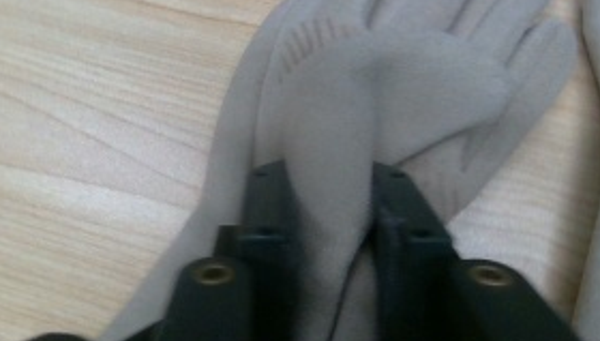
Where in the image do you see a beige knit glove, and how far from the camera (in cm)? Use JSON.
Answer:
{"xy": [382, 106], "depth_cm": 10.7}

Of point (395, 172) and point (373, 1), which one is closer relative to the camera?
point (395, 172)

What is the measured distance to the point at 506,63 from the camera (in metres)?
0.12

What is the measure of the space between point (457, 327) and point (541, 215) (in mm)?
67

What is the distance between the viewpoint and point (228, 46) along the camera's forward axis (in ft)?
0.46

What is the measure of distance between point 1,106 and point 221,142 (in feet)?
0.22

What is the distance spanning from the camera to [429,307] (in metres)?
0.08

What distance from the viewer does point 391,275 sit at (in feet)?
0.25

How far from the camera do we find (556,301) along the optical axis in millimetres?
112

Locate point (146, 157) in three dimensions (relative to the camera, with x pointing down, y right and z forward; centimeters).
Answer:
(-0.3, -4.1, 12.3)

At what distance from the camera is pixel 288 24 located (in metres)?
0.12

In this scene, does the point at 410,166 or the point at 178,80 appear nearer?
the point at 410,166

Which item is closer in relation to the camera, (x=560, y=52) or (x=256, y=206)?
(x=256, y=206)

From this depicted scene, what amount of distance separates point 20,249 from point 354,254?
0.08 metres

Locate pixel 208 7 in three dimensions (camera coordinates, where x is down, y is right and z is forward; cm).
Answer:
(-5.1, -2.9, 14.5)

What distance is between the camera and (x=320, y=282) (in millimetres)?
86

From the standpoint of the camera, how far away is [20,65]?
0.13 meters

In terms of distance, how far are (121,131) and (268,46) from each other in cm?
4.6
